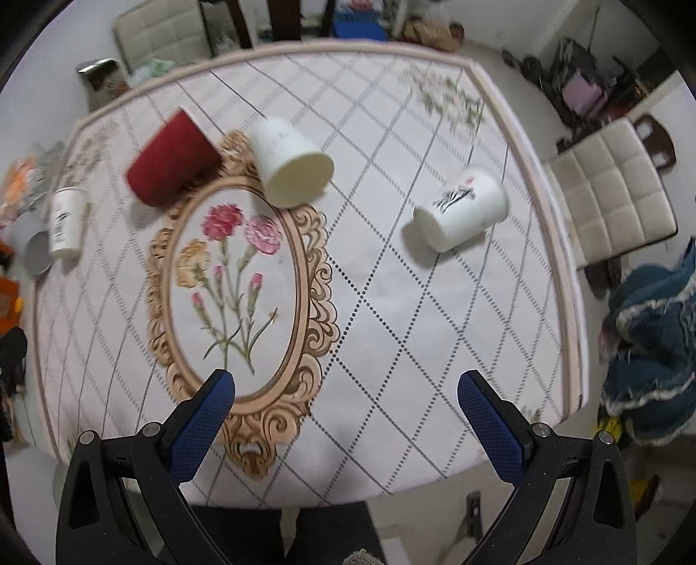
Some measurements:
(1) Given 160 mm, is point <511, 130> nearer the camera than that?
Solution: No
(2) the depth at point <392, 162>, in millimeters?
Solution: About 296 mm
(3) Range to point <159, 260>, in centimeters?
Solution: About 25.4 cm
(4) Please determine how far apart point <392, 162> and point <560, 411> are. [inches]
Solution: About 16.5 in
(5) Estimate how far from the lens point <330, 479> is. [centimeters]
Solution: About 23.5 cm
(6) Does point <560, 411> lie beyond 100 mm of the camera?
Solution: Yes
